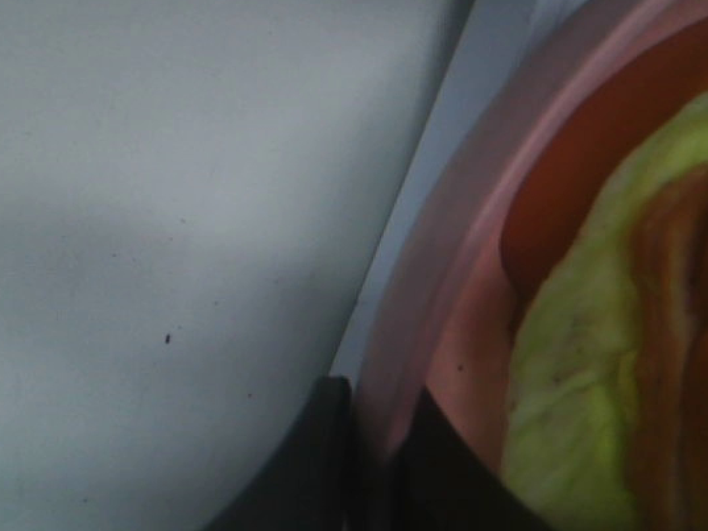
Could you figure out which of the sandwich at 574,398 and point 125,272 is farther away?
Point 125,272 sits farther back.
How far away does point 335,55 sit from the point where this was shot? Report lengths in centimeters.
20.1 cm from the camera.
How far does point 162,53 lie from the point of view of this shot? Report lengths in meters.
It's about 0.178 m away.
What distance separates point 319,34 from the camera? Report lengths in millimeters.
It's 198 mm away.
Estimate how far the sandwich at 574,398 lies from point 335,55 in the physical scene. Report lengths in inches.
5.3 in
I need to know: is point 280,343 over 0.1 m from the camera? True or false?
True.
